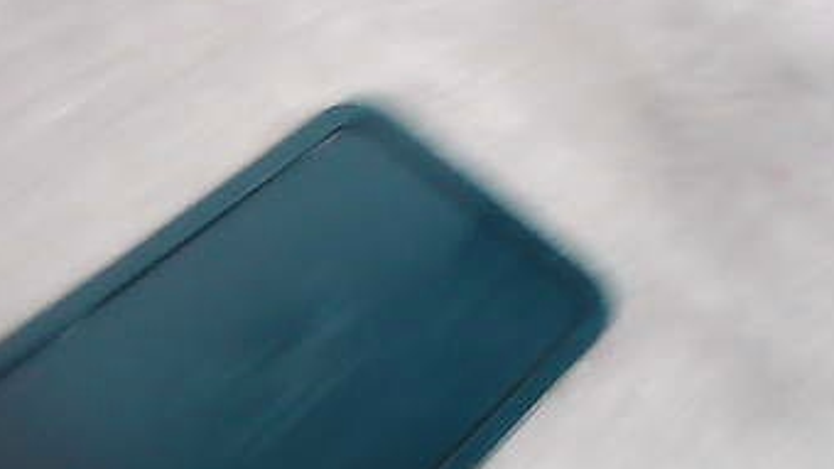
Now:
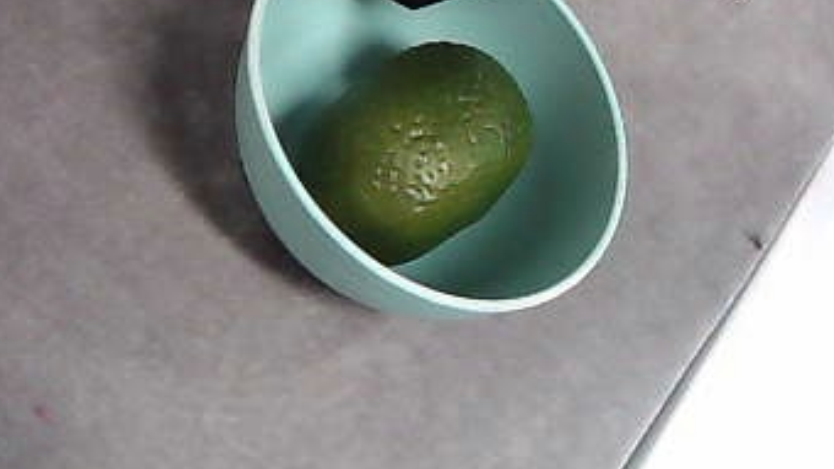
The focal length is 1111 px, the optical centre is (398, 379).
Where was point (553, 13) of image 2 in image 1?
out of view
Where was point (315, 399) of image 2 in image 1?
out of view
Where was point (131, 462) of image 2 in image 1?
out of view
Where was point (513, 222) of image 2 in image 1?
out of view
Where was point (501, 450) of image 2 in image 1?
out of view
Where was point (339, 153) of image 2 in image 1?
out of view
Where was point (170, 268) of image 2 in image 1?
out of view
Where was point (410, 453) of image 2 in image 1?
out of view
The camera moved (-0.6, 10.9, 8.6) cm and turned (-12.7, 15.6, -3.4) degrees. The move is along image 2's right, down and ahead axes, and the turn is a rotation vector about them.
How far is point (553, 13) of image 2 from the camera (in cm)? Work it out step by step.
Match in image 1: out of view, so can't triangulate
Estimated depth ≈ 34.2 cm
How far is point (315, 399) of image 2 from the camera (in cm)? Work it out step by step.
Match in image 1: out of view, so can't triangulate
Estimated depth ≈ 32.6 cm
